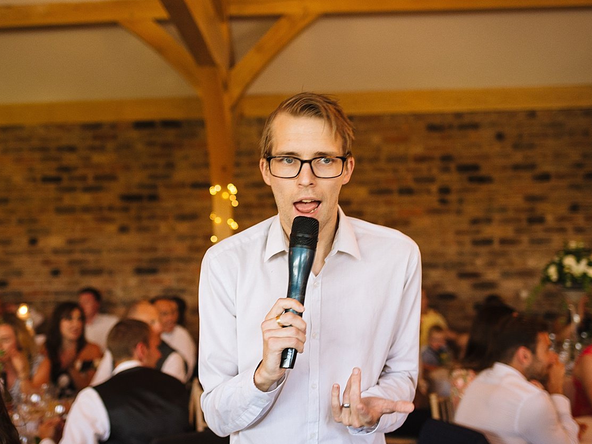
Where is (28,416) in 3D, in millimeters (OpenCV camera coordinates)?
(-1264, 917, 3808)

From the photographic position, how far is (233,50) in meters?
7.32

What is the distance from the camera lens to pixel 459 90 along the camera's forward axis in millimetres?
7999

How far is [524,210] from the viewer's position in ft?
26.1

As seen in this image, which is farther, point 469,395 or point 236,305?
point 469,395

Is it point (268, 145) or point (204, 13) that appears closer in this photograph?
point (268, 145)

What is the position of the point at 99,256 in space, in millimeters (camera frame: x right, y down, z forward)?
(-1960, 344, 8066)

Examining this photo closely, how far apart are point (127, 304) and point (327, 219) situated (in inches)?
261

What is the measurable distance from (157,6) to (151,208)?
224 cm

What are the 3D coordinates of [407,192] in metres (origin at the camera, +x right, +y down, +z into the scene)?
(1.10, -0.29, 8.03)

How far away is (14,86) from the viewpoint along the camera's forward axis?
792 cm

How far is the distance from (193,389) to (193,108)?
4.06 meters

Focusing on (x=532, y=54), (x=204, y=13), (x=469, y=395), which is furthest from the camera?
(x=532, y=54)

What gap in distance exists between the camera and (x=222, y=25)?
22.2ft

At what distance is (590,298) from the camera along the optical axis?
6.78m

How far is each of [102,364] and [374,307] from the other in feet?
11.9

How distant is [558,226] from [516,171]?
673mm

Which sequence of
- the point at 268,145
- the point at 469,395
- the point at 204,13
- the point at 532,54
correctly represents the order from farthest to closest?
the point at 532,54
the point at 204,13
the point at 469,395
the point at 268,145

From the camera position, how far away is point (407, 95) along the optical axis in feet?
26.3

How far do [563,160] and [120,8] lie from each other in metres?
4.41

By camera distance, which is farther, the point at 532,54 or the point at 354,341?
the point at 532,54

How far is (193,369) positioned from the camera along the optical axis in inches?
228

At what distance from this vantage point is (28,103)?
26.7 feet
